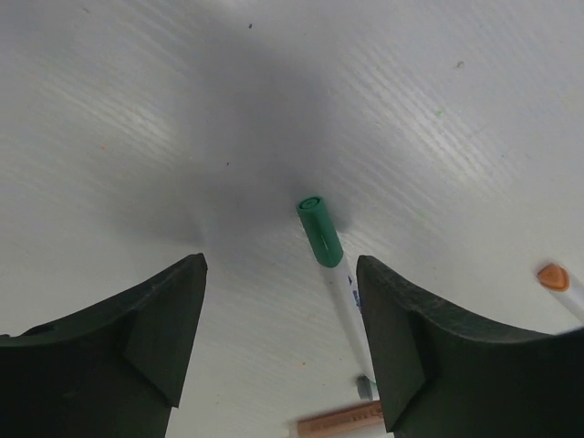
[request] Which of the brown cap @ x=552, y=277 and the green cap @ x=313, y=213 is closer to the fingertips of the robot arm?
[reply] The green cap
